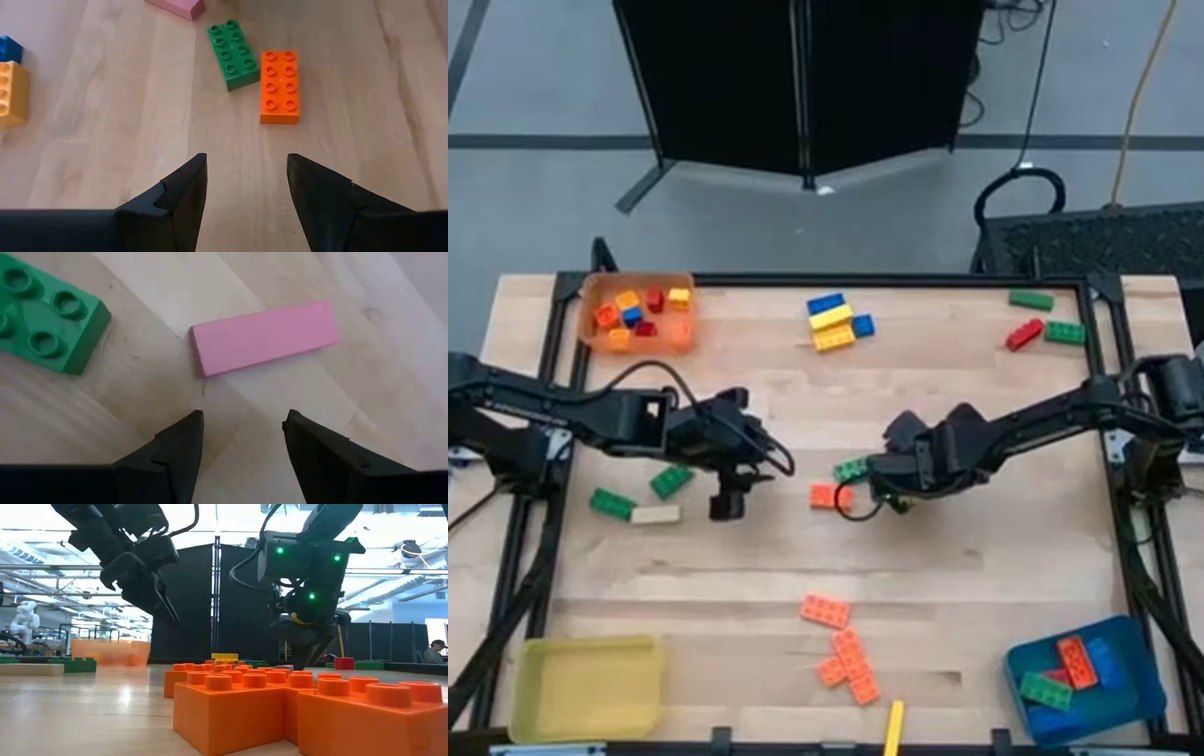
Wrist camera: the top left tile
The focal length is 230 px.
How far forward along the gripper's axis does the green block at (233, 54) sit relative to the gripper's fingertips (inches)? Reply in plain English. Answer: Close to 4.7 inches.
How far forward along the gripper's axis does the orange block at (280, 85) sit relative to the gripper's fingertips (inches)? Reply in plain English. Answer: Close to 3.7 inches.
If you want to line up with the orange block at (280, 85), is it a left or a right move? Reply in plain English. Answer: right
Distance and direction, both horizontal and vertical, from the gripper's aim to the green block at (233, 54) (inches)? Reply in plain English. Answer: Approximately 0.1 inches to the left and 1.9 inches up.
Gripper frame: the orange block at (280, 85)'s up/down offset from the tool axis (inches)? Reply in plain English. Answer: 0.9 inches up in the tool frame.
